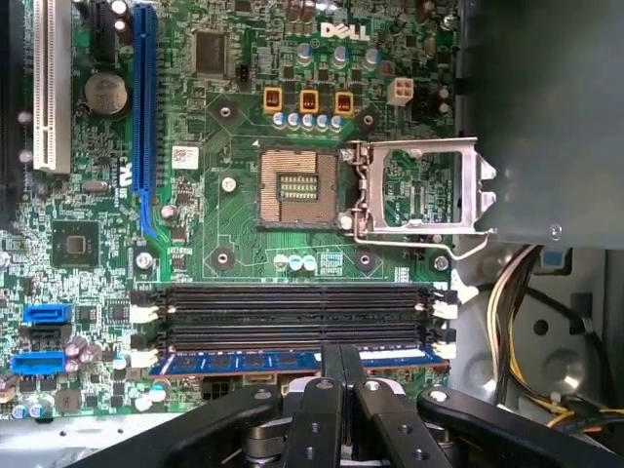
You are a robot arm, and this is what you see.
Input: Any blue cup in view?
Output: No
